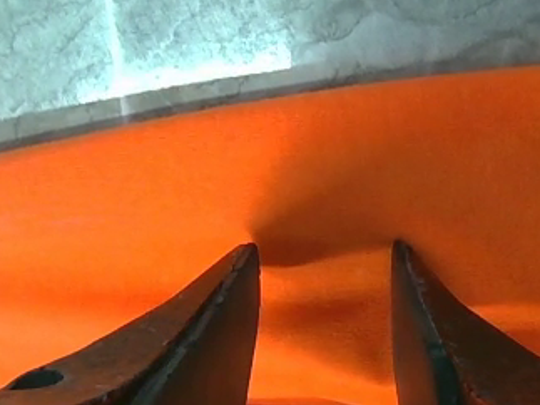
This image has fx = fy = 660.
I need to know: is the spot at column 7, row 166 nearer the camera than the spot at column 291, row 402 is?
Yes
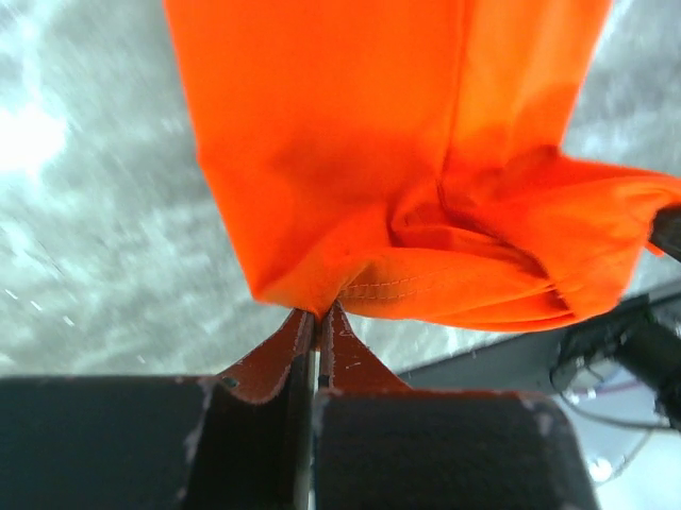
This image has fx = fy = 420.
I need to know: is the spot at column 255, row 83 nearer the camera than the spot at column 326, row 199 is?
Yes
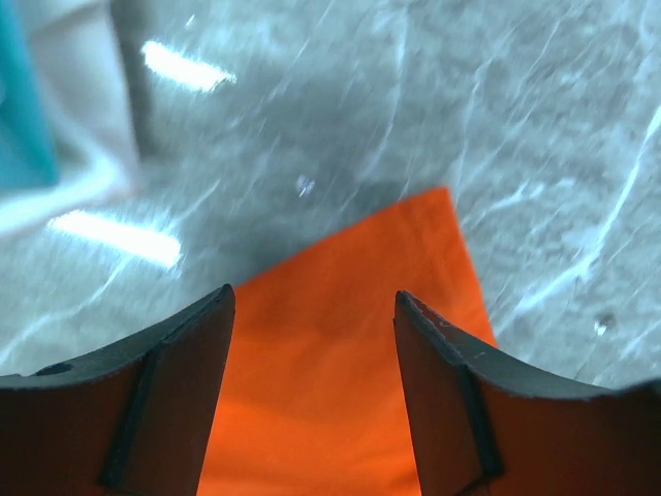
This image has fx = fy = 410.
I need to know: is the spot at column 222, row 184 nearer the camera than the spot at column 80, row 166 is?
No
